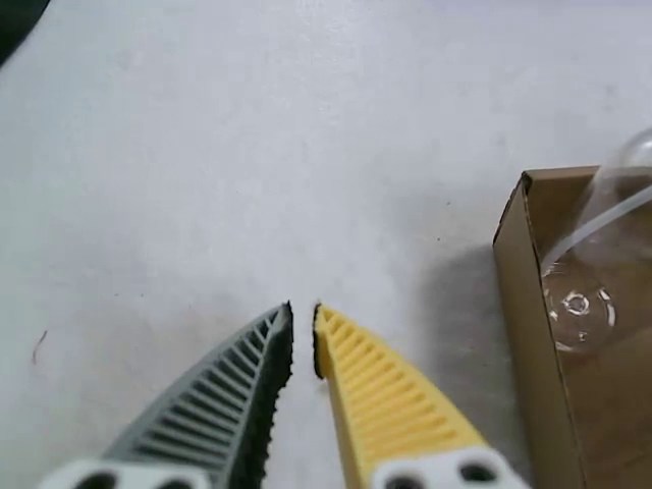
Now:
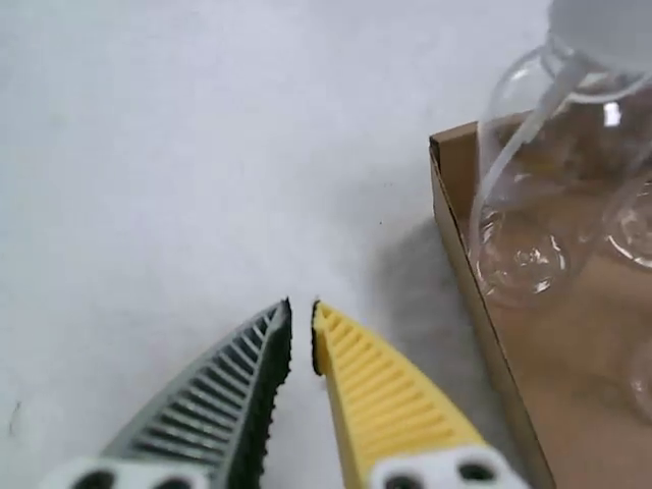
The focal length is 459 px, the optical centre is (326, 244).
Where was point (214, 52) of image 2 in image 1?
[295, 27]
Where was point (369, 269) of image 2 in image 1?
[417, 280]
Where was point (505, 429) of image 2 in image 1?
[527, 465]
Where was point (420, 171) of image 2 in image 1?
[483, 196]
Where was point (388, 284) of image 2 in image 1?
[434, 299]
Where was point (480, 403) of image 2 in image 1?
[506, 436]
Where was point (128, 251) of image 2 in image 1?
[176, 203]
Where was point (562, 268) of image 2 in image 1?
[611, 323]
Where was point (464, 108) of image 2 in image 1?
[536, 145]
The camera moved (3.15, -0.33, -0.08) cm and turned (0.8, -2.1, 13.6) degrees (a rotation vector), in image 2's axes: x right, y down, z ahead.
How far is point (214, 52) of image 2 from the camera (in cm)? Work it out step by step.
In image 1: (295, 27)
Lens distortion: small
Corrected for the turn = (295, 27) rotated by (-0.8, 2.1, -13.6) degrees = (263, 47)
Shift in x = 263 − 214 = 49 px
Pixels from centre = 263 − 326 = -63 px
Depth = (focal length × move right − pixels from centre × move ahead) ÷ shift = (459 × 3.15 − (-63) × (-0.08)) ÷ 49 = (1445.85 − 5.04) ÷ 49 = 1440.81 ÷ 49 = 29.4 cm
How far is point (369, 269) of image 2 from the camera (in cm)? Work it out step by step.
In image 1: (417, 280)
Lens distortion: small
Corrected for the turn = (417, 280) rotated by (-0.8, 2.1, -13.6) degrees = (441, 262)
Shift in x = 441 − 369 = 72 px
Pixels from centre = 441 − 326 = 115 px
Depth = (focal length × move right − pixels from centre × move ahead) ÷ shift = (459 × 3.15 − 115 × (-0.08)) ÷ 72 = (1445.85 − (-9.2)) ÷ 72 = 1455.05 ÷ 72 = 20.2 cm
